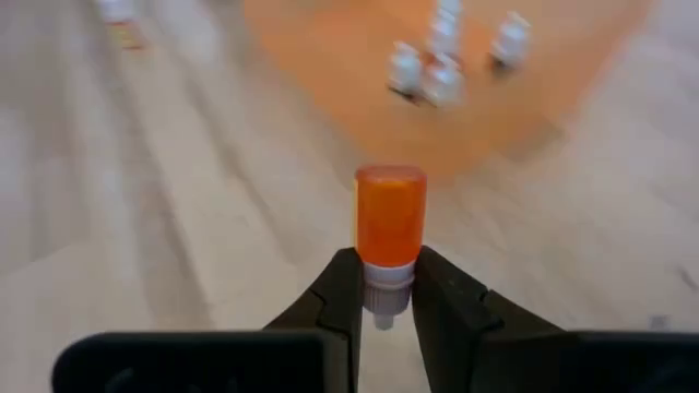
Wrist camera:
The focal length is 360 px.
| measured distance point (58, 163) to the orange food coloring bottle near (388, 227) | 268 millimetres |
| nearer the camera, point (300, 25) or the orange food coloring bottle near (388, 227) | the orange food coloring bottle near (388, 227) |
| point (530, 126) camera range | 241 millimetres |
